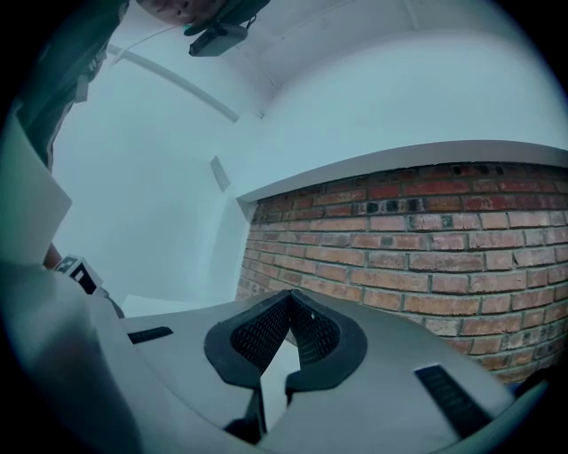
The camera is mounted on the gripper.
point column 302, row 208 distance from viewpoint = 61.7 centimeters
point column 316, row 319-point column 386, row 134 closer to camera = point column 316, row 319
camera depth of point column 348, row 160 = 36.6 centimeters
point column 267, row 174 or point column 216, row 113 nearer camera = point column 267, row 174
camera depth of point column 343, row 162 = 38.2 centimeters
